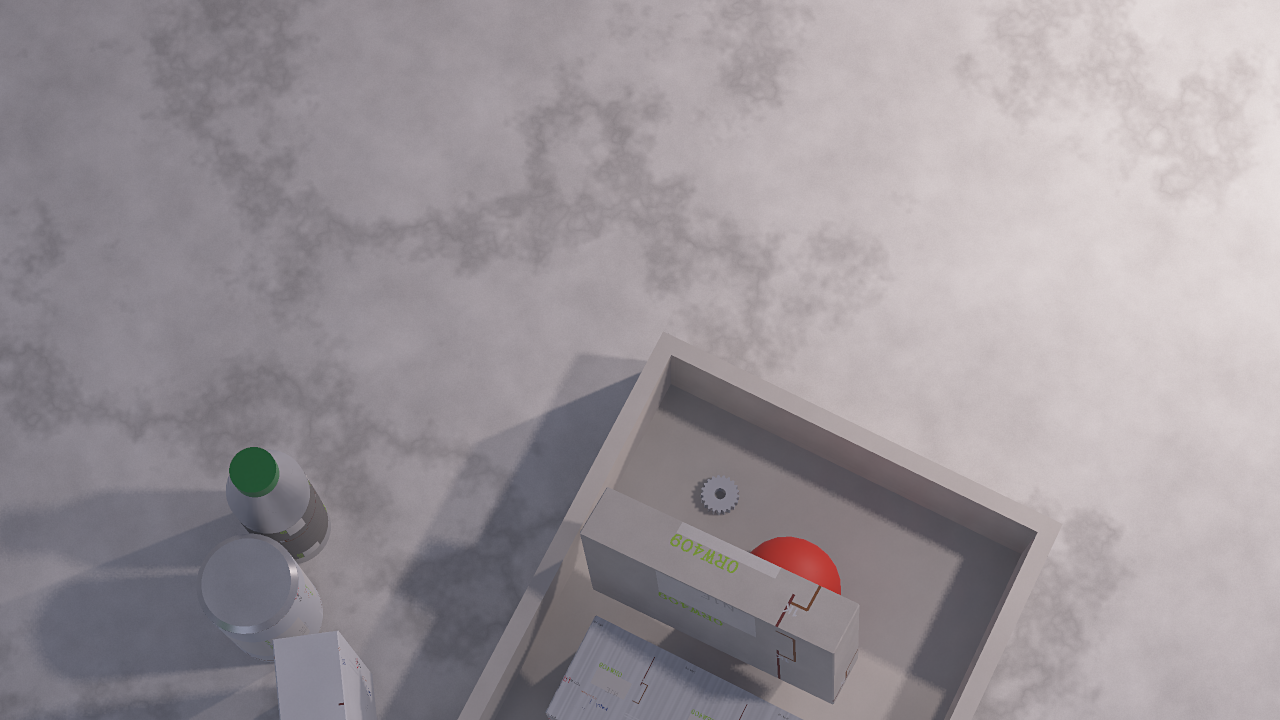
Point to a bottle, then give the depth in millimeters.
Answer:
[277,501], 1466 millimeters

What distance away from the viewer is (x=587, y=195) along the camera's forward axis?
5.490 feet

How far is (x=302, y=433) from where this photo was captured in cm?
162.3

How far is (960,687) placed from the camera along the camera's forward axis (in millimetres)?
1546

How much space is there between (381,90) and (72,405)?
32.4 centimetres

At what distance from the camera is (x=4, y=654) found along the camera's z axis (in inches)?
62.16

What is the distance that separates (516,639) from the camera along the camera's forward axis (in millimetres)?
1503

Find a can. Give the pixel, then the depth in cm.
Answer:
(257, 594), 146.6 cm

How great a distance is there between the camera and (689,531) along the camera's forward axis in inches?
56.93

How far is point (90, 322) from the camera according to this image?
64.89 inches

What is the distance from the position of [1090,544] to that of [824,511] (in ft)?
0.616

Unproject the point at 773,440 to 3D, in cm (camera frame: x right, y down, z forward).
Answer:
(9.5, 5.7, 161.6)

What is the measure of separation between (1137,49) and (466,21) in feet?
1.655

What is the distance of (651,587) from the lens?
1.468 m

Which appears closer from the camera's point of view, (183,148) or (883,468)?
(883,468)

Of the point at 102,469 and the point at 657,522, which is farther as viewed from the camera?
the point at 102,469

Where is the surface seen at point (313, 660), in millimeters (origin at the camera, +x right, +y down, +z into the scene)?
(-201, 185, 1399)

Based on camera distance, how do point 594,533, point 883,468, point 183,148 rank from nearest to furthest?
point 594,533 → point 883,468 → point 183,148

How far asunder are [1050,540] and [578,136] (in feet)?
1.513
